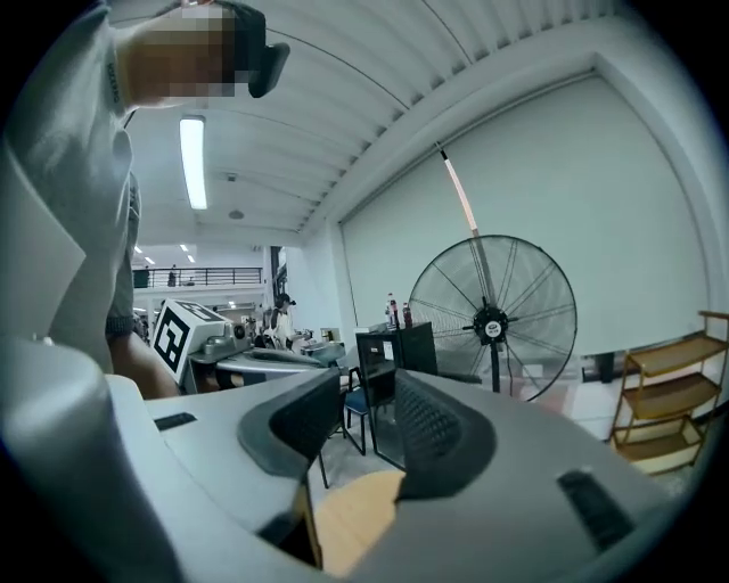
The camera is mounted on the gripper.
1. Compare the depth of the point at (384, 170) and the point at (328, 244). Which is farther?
the point at (328, 244)
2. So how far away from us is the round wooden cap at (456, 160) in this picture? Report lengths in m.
I don't see any round wooden cap in this image.
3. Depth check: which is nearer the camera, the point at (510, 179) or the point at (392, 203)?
the point at (510, 179)
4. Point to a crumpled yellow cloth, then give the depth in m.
I can't answer that: there isn't a crumpled yellow cloth in the photo.
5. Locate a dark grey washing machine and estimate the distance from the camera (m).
I don't see a dark grey washing machine.
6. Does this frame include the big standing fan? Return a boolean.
true
